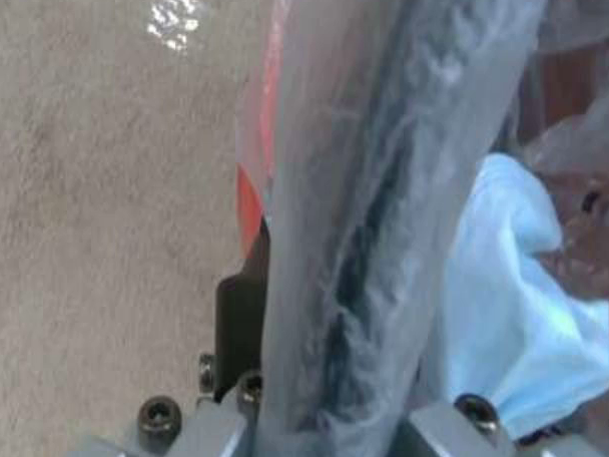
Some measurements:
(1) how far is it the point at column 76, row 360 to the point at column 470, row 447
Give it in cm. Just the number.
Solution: 39.4
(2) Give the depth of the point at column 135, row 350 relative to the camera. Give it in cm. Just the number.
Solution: 41.4
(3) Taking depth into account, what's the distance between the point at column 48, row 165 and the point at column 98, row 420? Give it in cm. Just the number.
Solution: 17.7
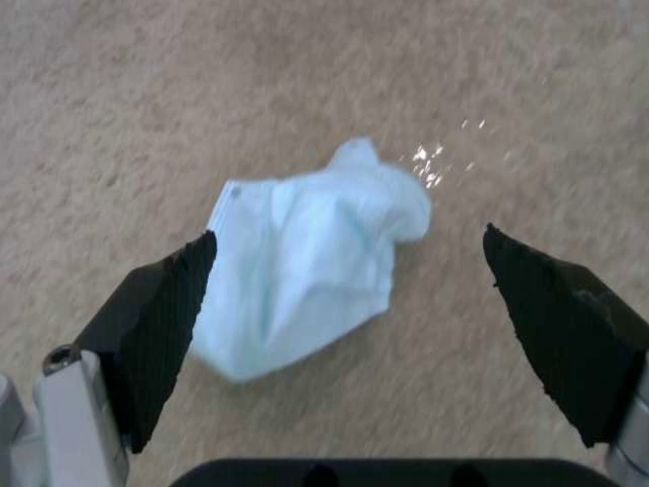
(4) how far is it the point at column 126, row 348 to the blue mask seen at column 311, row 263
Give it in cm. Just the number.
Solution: 7.5
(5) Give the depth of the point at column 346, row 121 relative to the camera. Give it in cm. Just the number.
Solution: 20.4
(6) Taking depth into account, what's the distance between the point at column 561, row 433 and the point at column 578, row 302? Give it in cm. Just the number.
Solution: 7.1
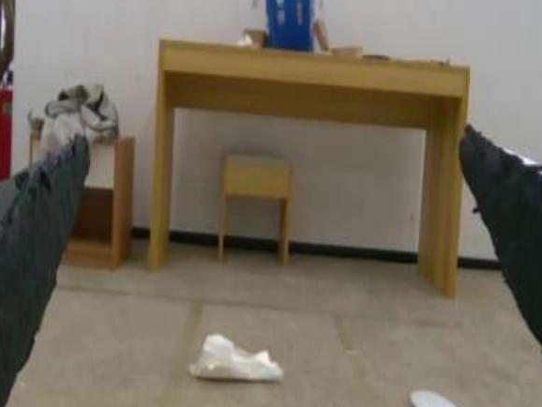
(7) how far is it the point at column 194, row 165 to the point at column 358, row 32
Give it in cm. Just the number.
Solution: 104.0
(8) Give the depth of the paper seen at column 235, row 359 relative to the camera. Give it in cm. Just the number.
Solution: 130.2
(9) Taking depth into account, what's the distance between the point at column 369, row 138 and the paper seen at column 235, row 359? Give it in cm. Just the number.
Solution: 149.6
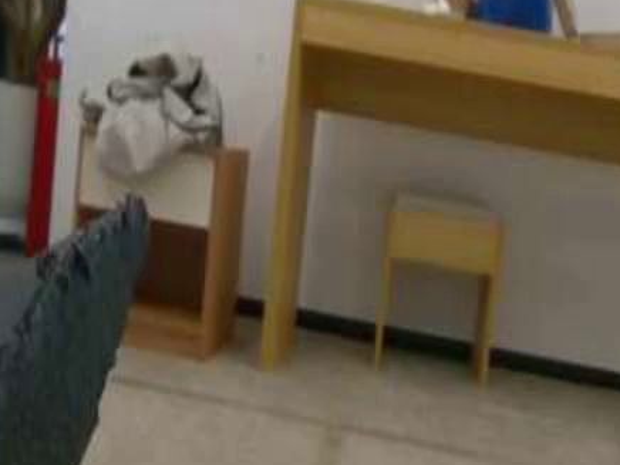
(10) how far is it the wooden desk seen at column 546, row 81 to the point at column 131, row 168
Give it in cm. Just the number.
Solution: 112.0
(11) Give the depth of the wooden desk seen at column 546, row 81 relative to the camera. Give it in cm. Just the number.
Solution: 182.0
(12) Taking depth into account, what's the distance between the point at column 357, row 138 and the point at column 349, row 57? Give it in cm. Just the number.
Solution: 24.8
